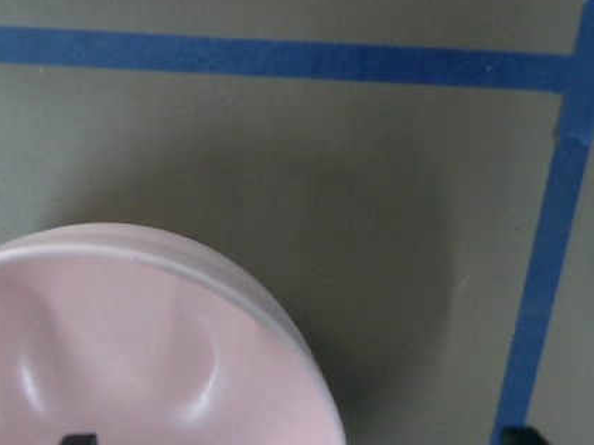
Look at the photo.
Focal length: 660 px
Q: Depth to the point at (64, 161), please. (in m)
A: 0.181 metres.
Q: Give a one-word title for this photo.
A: Bowl
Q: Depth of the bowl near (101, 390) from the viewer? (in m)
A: 0.206 metres.
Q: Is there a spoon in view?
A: No, there is no spoon in view.
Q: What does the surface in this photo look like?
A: Plain grey-brown with blue lines
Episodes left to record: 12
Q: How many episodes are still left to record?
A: 12 episodes
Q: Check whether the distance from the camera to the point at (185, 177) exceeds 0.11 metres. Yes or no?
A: Yes.
